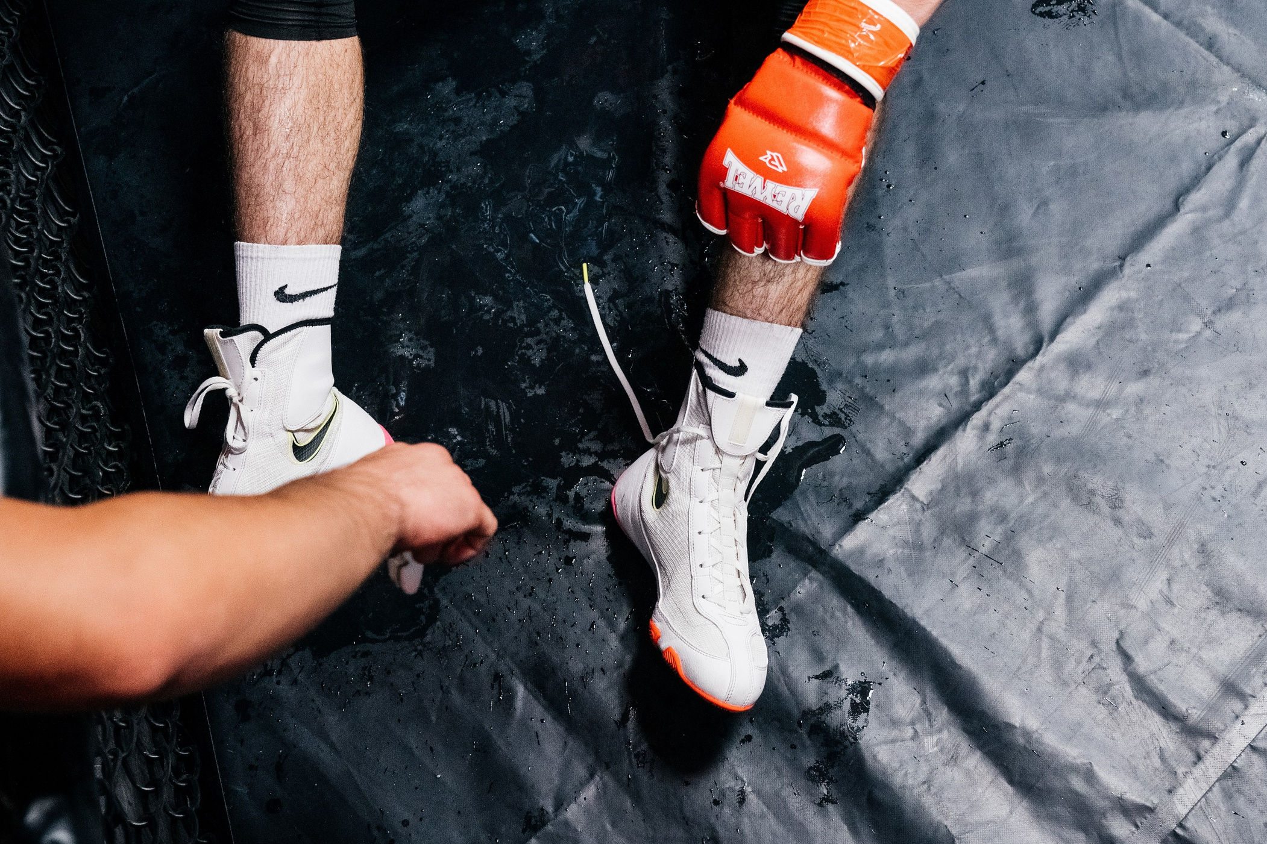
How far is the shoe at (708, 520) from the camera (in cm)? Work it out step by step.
Edges: (749, 394), (718, 706)
Actual size across the line of sight ≈ 26.7 cm
Size in the image = √((749 − 718)² + (706 − 394)²) = 314 px
Focal length ≈ 1840 px
Depth = focal length × actual size / size in the image = 1840 × 26.7 / 314 = 156.5 cm
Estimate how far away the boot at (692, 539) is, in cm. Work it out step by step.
Edges: (748, 394), (715, 705)
Actual size across the line of sight ≈ 26.6 cm
Size in the image = √((748 − 715)² + (705 − 394)²) = 313 px
Depth = focal length × actual size / size in the image = 1840 × 26.6 / 313 = 156.4 cm
